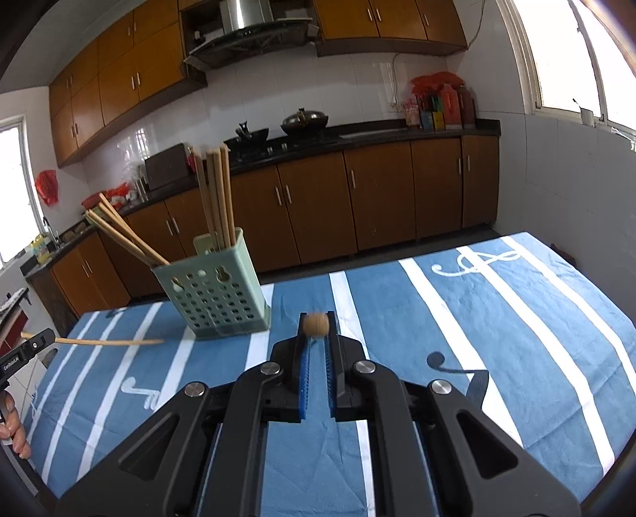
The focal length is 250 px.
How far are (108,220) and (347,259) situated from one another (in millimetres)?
1533

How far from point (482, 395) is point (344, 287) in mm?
277

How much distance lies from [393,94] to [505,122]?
91.3 centimetres

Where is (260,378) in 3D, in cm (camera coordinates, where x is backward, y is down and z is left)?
(-7.1, 3.8, 1.8)

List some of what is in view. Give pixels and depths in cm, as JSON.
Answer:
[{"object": "holder", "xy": [217, 292], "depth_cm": 30.9}]

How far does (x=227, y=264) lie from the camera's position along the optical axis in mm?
289

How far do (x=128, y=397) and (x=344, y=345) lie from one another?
0.385 m

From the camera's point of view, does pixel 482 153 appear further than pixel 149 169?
No

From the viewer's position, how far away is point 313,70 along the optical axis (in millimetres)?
1488

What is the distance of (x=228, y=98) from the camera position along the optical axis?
1538mm

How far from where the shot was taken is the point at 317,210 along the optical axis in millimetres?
1461

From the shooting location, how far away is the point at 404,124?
170.4 centimetres

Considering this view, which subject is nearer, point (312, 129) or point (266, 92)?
point (312, 129)

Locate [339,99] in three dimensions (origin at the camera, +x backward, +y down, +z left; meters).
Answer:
(-1.613, -1.230, -0.167)

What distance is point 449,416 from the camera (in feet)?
0.159

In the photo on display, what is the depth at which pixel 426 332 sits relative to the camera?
293 mm

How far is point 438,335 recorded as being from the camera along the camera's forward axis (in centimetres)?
28.2

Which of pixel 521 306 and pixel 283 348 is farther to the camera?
pixel 521 306
